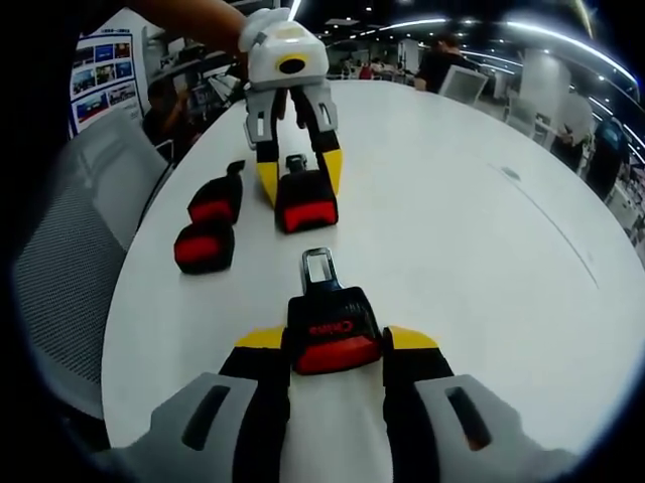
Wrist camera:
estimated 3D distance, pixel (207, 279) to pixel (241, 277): 1.3in
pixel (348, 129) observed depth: 15.3in
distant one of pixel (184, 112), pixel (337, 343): pixel (184, 112)
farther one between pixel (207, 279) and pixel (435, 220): pixel (435, 220)
